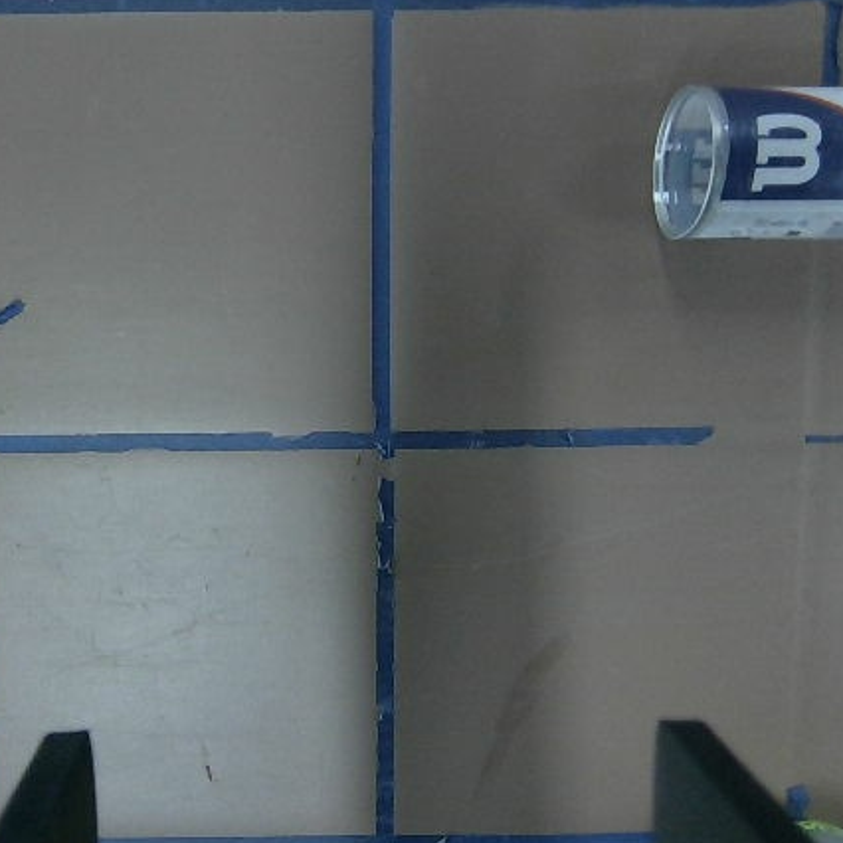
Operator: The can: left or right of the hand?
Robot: Right
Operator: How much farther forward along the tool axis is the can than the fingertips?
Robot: 28.8 centimeters
